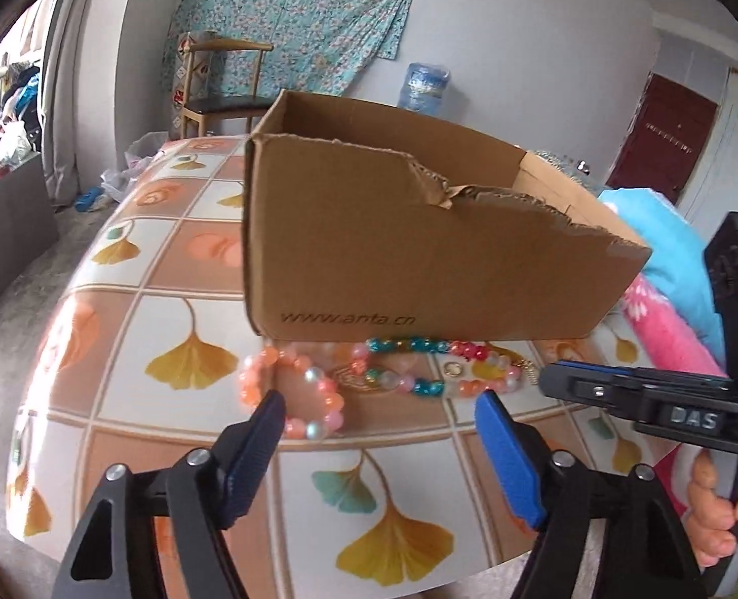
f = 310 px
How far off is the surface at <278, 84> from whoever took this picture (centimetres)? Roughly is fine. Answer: ~135 cm
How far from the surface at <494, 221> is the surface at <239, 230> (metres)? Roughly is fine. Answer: ~0.20 m
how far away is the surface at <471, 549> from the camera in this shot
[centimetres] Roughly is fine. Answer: ~10 cm
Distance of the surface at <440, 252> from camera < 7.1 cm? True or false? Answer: false
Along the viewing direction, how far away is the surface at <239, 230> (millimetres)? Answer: ~239 mm
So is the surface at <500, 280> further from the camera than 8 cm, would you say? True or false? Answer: true
